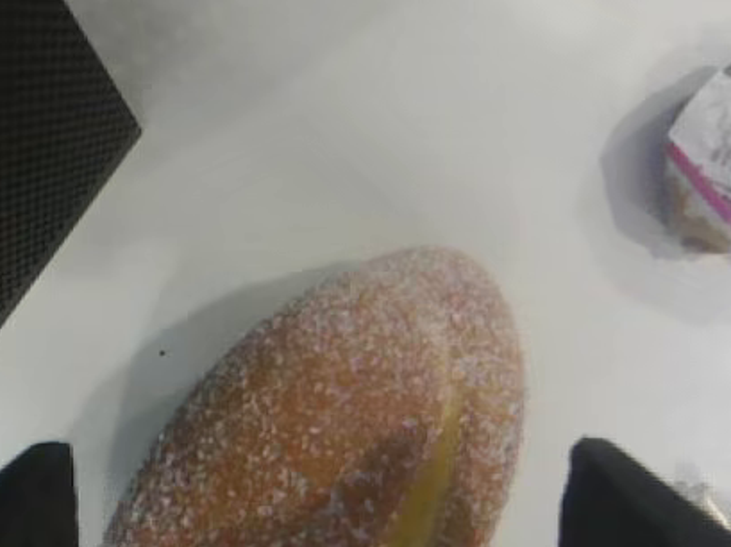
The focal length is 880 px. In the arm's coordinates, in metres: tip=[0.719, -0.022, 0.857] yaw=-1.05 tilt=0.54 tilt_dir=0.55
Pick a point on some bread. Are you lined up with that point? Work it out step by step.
Bread: pixel (295, 542)
Spot straight below the gripper: (320, 490)
Gap right in the image ~ -0.004 m
Gap up in the image ~ -0.008 m
Image right, in the arm's axes = (cos(yaw), sin(yaw)) = (cos(-1.05), sin(-1.05)) = (0.498, -0.867)
Image up, in the arm's axes = (-sin(yaw), cos(yaw)) = (0.867, 0.498)
Move = gap right * image right + gap up * image up = -0.004 * (0.498, -0.867) + (-0.008) * (0.867, 0.498) = (-0.009, -0.001) m
New position = tip + move = (0.719, -0.022) + (-0.009, -0.001) = (0.710, -0.023) m
Distance to move = sqrt((-0.009)**2 + (-0.001)**2) = 0.009 m
Lined up (within 0.02 m)? 0.009 < 0.02, so yes
